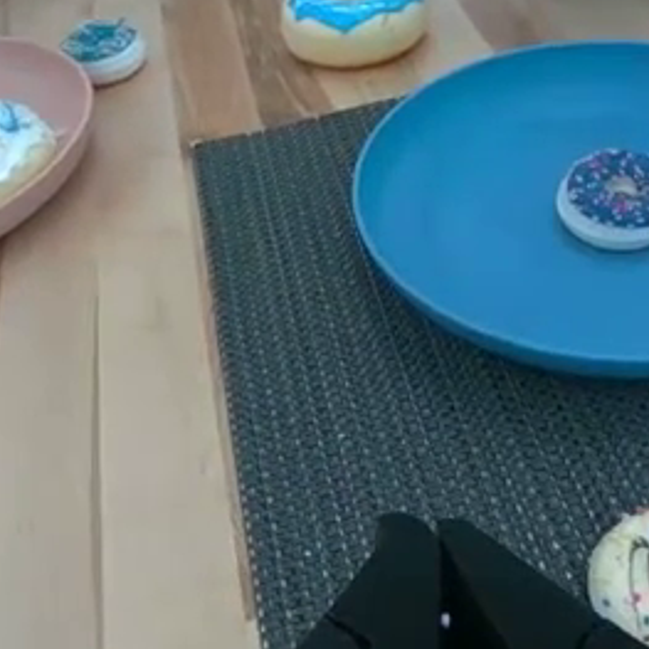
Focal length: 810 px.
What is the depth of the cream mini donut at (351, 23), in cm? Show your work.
Real span ~ 7.7 cm
Opposite edges: (282, 13), (425, 13)
Span in pixels = 425 - 282 = 143 px
Distance = focal length * real span / span in pixels = 810 * 7.7 / 143 = 43.6 cm
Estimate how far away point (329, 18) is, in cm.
41.9
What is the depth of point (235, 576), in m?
0.251
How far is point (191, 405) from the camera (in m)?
0.295
